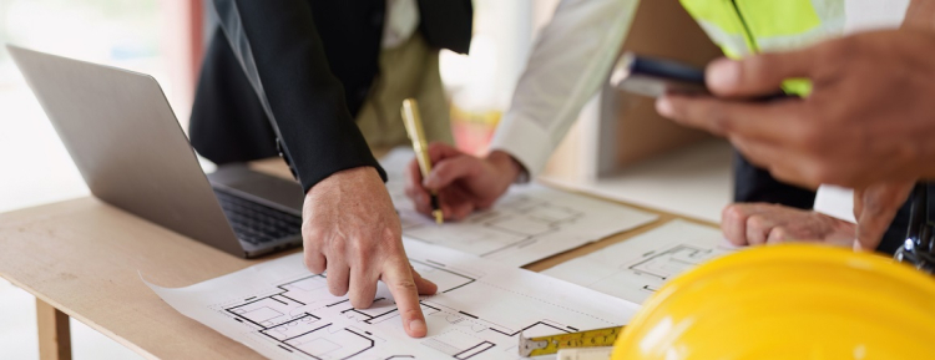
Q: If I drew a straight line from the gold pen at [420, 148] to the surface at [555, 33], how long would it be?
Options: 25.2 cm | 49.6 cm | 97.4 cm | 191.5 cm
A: 25.2 cm
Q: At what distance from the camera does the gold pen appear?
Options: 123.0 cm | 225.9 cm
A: 123.0 cm
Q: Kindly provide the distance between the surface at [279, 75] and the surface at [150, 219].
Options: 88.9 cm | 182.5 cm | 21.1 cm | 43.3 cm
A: 21.1 cm
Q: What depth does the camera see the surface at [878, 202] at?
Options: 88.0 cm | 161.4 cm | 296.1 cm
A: 88.0 cm
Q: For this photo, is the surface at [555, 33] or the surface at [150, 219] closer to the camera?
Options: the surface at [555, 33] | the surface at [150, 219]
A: the surface at [150, 219]
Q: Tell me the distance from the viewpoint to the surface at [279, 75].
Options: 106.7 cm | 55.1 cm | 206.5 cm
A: 106.7 cm
